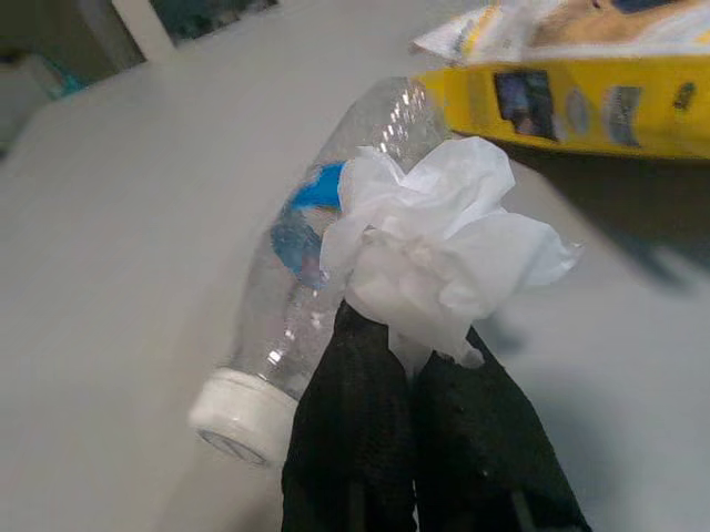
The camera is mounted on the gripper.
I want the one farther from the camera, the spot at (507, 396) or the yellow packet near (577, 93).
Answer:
The farther one is the yellow packet near (577, 93).
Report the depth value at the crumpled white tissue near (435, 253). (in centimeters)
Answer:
Maybe 7.5 cm.
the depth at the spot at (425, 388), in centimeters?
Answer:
It's about 6.8 cm away.
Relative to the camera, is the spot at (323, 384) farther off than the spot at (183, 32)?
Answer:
No
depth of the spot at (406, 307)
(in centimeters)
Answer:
That's 7.4 cm.
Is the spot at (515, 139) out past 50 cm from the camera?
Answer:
No
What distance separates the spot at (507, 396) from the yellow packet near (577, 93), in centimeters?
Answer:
That's roughly 12.6 cm.
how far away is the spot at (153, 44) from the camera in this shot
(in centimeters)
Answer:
That's 90.3 cm.
